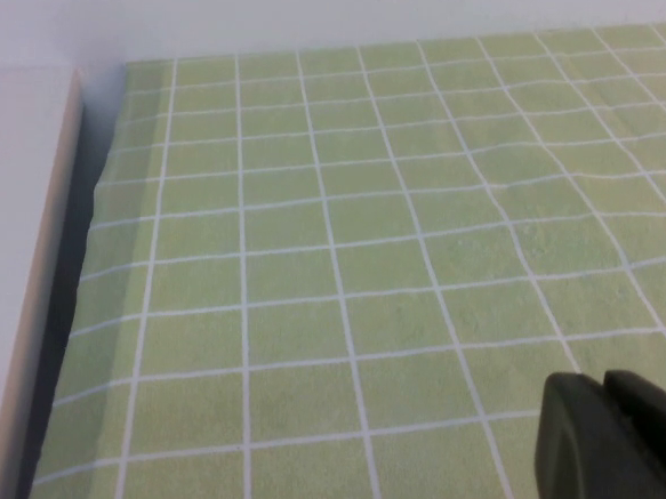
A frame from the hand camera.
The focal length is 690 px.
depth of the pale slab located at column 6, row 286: 37.4 cm
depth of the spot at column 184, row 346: 33.7 cm
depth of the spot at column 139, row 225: 41.3 cm
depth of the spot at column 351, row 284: 36.8 cm
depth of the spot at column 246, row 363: 32.8 cm
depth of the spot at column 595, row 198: 42.3 cm
